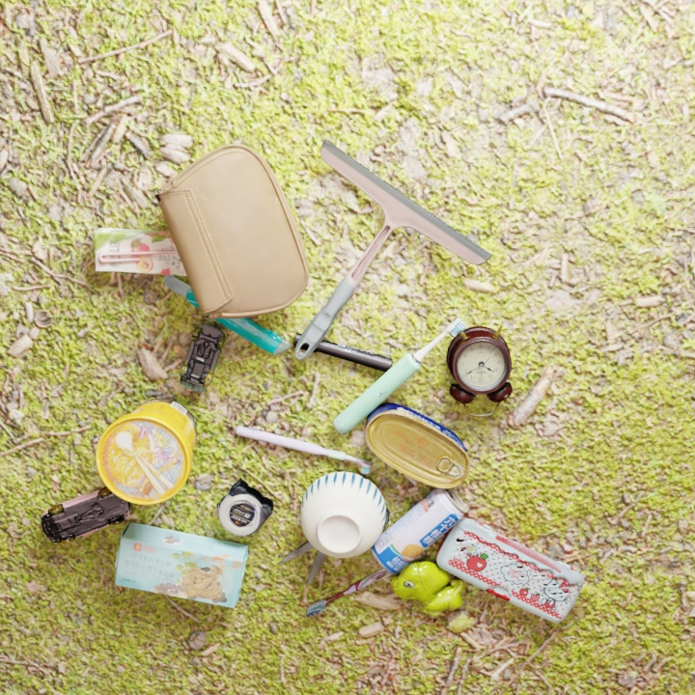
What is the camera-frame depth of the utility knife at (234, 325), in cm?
115.0
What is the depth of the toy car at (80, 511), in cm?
122.2
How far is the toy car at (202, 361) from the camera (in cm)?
115.4
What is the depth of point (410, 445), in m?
1.143
